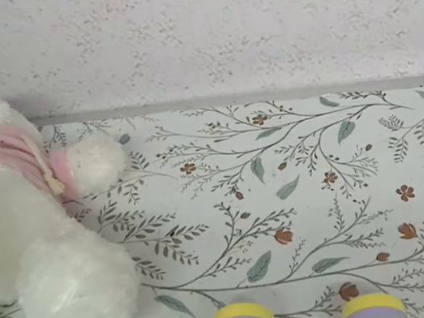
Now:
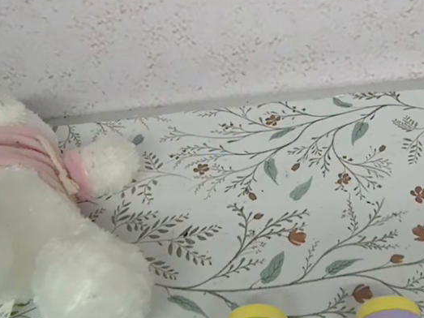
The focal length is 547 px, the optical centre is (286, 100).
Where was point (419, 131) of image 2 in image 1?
[405, 130]
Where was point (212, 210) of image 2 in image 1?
[199, 210]
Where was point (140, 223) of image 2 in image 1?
[127, 223]
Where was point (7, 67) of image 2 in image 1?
out of view
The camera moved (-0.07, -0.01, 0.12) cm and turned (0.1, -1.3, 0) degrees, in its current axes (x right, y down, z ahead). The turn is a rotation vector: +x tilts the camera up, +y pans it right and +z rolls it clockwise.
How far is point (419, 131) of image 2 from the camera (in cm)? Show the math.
In image 1: (405, 130)
Lens distortion: small
Without the rotation = (405, 130) rotated by (-0.1, 1.3, 0) degrees = (418, 131)
Parallax in x = 418 - 419 = -1 px, too small to triangulate
Estimated depth ≈ 54.4 cm
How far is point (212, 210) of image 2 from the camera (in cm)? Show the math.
In image 1: (199, 210)
Lens distortion: small, but non-square pixels can throw off triangulation
Estimated depth ≈ 50.6 cm
